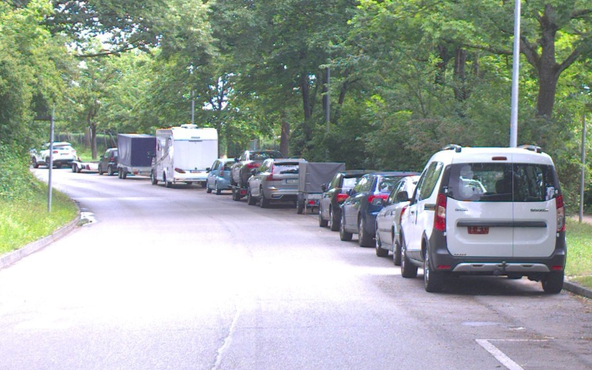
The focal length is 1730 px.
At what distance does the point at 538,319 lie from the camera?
1791 centimetres

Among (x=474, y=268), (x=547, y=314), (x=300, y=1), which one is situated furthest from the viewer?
(x=300, y=1)

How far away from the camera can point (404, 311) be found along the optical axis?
18.7 meters

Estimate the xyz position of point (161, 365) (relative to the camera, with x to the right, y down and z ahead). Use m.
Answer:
(-1.03, 1.38, 13.33)

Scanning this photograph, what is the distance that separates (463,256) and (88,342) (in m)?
7.09

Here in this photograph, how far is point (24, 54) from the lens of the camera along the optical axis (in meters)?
37.0

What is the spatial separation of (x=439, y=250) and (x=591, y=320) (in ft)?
13.6

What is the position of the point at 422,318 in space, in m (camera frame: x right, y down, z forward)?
(1.30, 1.37, 17.78)

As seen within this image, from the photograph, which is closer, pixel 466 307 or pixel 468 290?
pixel 466 307

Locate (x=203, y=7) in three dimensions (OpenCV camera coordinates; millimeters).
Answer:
(-2766, -5253, 51728)

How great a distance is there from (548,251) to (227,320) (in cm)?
521

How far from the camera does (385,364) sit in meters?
13.6

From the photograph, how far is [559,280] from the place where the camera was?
2149cm

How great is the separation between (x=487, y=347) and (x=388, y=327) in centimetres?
183

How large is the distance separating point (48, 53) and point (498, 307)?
2188 cm

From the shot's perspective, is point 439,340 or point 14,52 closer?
point 439,340

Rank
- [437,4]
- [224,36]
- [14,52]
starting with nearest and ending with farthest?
1. [14,52]
2. [437,4]
3. [224,36]

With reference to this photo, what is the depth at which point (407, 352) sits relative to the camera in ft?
47.5

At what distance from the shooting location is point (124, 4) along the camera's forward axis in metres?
51.6

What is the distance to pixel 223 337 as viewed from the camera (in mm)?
15595

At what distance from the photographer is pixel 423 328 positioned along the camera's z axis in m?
16.7

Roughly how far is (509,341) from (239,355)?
273 cm
